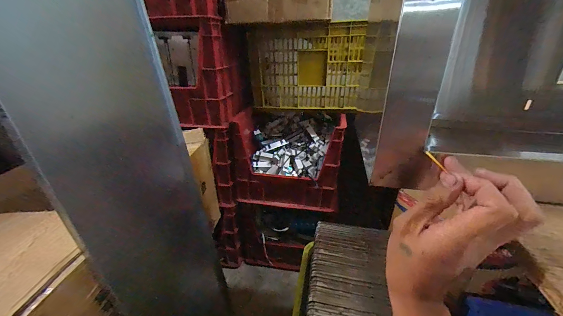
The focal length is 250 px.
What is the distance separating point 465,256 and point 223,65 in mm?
805

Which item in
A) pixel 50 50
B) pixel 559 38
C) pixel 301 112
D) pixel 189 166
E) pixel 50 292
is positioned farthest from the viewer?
pixel 301 112

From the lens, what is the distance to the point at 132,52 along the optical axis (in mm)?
473

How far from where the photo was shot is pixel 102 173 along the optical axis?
56.6 centimetres

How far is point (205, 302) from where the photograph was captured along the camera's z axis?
844 mm

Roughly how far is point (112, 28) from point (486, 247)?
569 millimetres

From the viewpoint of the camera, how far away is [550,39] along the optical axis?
429mm

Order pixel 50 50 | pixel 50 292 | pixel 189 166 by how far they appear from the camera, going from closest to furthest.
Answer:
pixel 50 50
pixel 50 292
pixel 189 166

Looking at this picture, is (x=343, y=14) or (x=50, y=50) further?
(x=343, y=14)

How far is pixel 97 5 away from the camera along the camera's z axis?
37.7 centimetres

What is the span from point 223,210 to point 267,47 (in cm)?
66.5

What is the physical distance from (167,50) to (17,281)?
68.2 centimetres

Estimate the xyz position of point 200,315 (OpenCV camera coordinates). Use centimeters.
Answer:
(-27.2, 52.8, 82.6)

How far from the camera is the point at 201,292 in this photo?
2.760 ft

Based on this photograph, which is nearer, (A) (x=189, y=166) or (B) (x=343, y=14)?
(A) (x=189, y=166)

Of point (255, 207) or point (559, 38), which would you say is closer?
point (559, 38)

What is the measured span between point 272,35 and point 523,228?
88.6cm

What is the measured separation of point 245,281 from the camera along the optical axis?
1.103 m

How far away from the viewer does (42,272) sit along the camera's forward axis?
37.0 centimetres

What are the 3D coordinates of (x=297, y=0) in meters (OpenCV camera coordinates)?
(0.045, -0.454, 0.710)

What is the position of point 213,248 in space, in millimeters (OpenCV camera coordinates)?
(-228, 303, 829)

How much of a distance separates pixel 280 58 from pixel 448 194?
83.3cm

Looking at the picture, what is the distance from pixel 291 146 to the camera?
1.084 m
